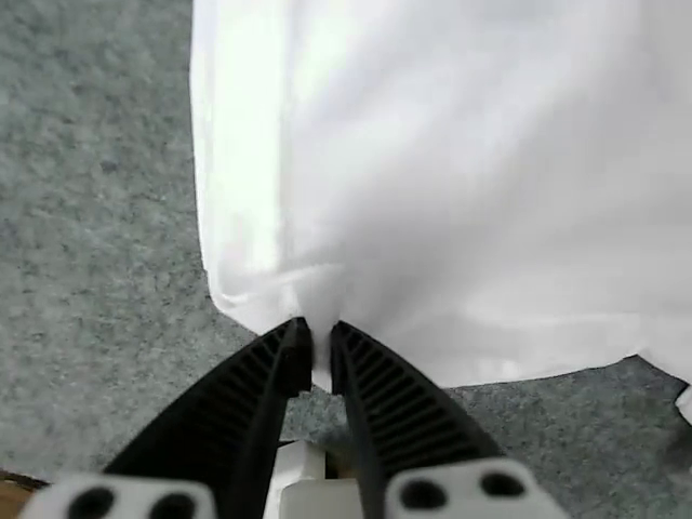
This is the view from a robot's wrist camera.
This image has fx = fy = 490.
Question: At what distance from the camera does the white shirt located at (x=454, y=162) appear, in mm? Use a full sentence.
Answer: Seen from the camera, the white shirt located at (x=454, y=162) lies at a depth of 137 mm.

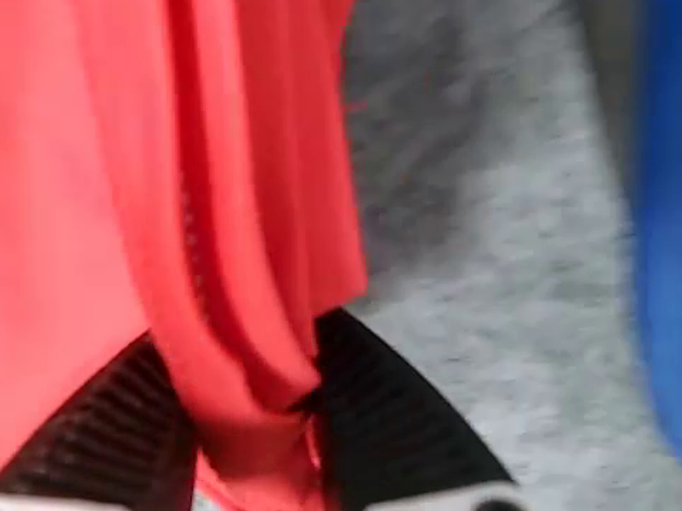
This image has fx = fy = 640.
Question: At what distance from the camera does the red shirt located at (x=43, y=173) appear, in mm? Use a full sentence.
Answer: Seen from the camera, the red shirt located at (x=43, y=173) lies at a depth of 136 mm.

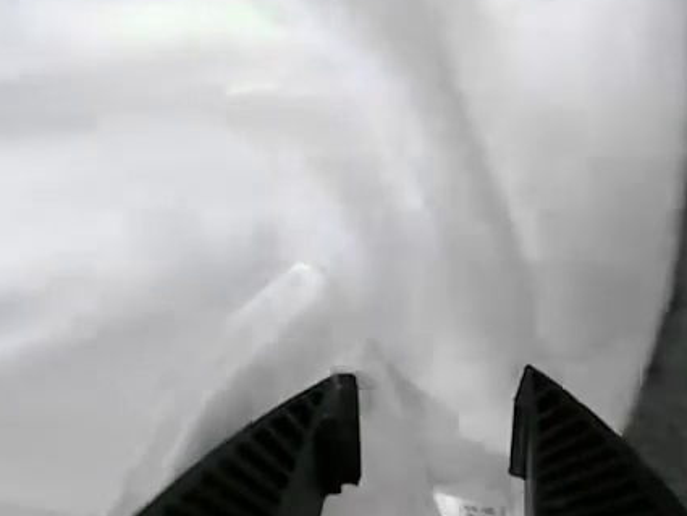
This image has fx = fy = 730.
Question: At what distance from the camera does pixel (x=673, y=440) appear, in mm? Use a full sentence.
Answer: Seen from the camera, pixel (x=673, y=440) lies at a depth of 180 mm.

